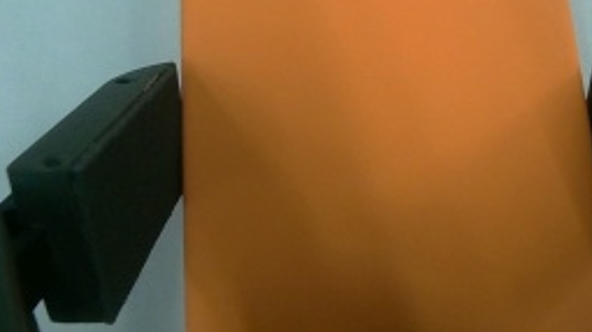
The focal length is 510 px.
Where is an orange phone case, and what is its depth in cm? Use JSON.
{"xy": [384, 112], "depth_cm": 8.4}
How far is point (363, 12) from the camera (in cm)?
8.6
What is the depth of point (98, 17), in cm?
10.8
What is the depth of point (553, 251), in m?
0.080
